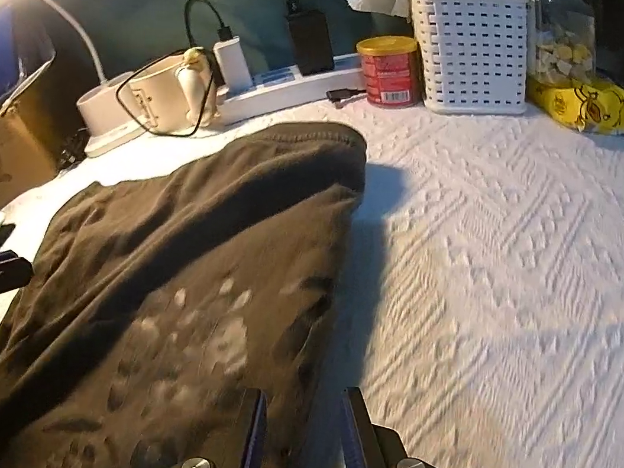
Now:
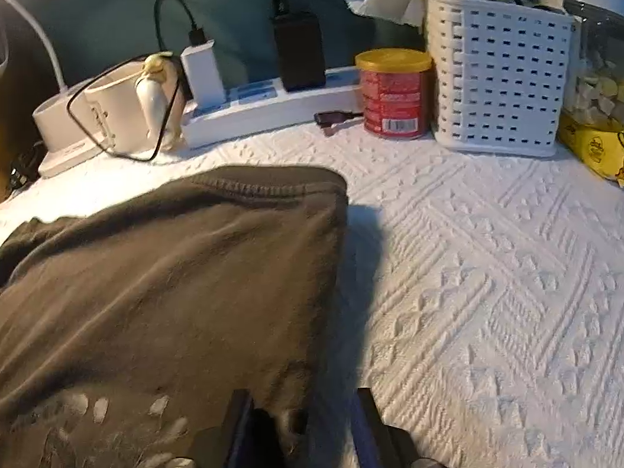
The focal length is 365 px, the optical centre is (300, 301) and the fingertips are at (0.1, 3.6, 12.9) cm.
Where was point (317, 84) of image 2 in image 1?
[327, 68]
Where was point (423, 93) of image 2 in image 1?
[412, 70]
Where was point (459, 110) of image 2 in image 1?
[440, 80]
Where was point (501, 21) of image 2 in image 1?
[466, 8]
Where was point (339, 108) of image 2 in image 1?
[346, 86]
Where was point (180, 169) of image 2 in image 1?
[218, 140]
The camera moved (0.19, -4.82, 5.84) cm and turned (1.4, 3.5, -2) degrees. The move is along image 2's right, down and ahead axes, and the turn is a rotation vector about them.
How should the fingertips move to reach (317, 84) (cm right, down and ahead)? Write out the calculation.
Same point in image 1: (327, 68)
Lens distortion: too large to triangulate
Depth ≈ 27.2 cm
Right of the camera ≈ 1.4 cm
Down from the camera ≈ -18.6 cm
Offset = (right, down, depth) − fingertips = (1.4, -18.6, 27.2) − (0.1, 3.6, 12.9) = (1.3, -22.2, 14.3) cm
If I closed now, would that point be between the fingertips? no
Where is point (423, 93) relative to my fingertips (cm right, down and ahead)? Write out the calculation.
Same point in image 1: (412, 70)
Lens distortion: too large to triangulate
Depth ≈ 22.2 cm
Right of the camera ≈ 8.8 cm
Down from the camera ≈ -15.0 cm
Offset = (right, down, depth) − fingertips = (8.8, -15.0, 22.2) − (0.1, 3.6, 12.9) = (8.7, -18.6, 9.3) cm
If I closed now, would that point be between the fingertips? no
